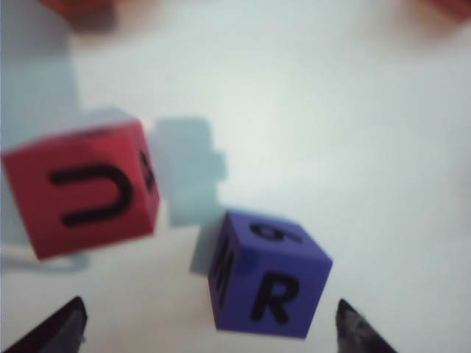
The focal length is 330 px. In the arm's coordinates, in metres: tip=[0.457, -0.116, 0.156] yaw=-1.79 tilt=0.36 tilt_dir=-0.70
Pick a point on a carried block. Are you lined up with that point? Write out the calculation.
Carried block: at (84, 187)
Spot straight below the gripper: (195, 203)
Offset right in the picture: about -0.048 m
Offset up in the picture: about 0.023 m
Picture right, in the arm's axes = (cos(yaw), sin(yaw)) = (cos(-1.79), sin(-1.79)) = (-0.217, -0.976)
Picture up, in the arm's axes = (-sin(yaw), cos(yaw)) = (0.976, -0.217)
Move = offset right * picture right + offset up * picture up = -0.048 * (-0.217, -0.976) + 0.023 * (0.976, -0.217) = (0.033, 0.042) m
New position = tip + move = (0.457, -0.116) + (0.033, 0.042) = (0.490, -0.074) m
Distance to move = sqrt(0.033^2 + 0.042^2) = 0.053 m
Lined up (within 0.02 m)? 0.053 >= 0.02, so no
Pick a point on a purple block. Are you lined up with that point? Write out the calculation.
Purple block: at (268, 272)
Spot straight below the gripper: (195, 203)
Offset right in the picture: about 0.033 m
Offset up in the picture: about -0.021 m
Picture right, in the arm's axes = (cos(yaw), sin(yaw)) = (cos(-1.79), sin(-1.79)) = (-0.217, -0.976)
Picture up, in the arm's axes = (-sin(yaw), cos(yaw)) = (0.976, -0.217)
Move = offset right * picture right + offset up * picture up = 0.033 * (-0.217, -0.976) + (-0.021) * (0.976, -0.217) = (-0.028, -0.028) m
New position = tip + move = (0.457, -0.116) + (-0.028, -0.028) = (0.429, -0.144) m
Distance to move = sqrt((-0.028)^2 + (-0.028)^2) = 0.040 m
Lined up (within 0.02 m)? 0.040 >= 0.02, so no
